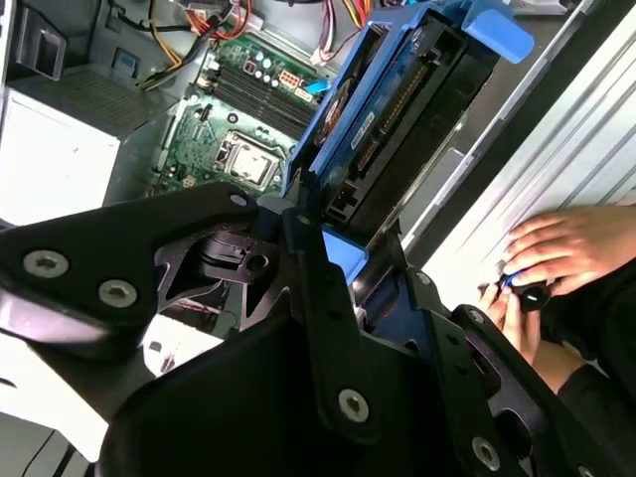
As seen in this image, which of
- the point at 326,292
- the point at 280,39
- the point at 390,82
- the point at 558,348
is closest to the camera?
the point at 326,292

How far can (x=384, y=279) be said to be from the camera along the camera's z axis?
130 millimetres

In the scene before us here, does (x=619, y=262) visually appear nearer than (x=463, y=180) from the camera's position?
No

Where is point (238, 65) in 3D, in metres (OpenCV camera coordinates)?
(-0.079, -0.174, 0.397)

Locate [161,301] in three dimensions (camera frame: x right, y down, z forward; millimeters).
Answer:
(-37, 16, 94)

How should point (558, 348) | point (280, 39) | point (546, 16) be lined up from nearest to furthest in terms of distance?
point (546, 16) → point (280, 39) → point (558, 348)

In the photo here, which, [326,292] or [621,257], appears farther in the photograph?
[621,257]

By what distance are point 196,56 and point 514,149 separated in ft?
1.005

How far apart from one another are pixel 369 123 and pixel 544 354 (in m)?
0.730

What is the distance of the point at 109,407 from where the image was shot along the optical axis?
0.198ft

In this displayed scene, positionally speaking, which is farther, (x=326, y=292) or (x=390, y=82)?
(x=390, y=82)

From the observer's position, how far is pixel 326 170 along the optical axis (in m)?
0.151

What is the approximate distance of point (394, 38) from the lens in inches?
5.23

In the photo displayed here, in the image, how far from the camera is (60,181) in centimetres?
30.8

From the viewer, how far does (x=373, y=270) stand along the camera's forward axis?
136 mm

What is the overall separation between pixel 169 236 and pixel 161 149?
1.304ft

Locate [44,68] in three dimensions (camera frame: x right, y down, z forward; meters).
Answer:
(-0.188, -0.117, 0.269)

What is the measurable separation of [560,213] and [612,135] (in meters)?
0.102

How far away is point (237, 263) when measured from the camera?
0.368 ft

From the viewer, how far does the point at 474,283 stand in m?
0.556

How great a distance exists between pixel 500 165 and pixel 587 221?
0.270 meters

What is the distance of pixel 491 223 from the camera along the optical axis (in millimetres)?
509

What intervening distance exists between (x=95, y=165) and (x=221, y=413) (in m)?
0.298
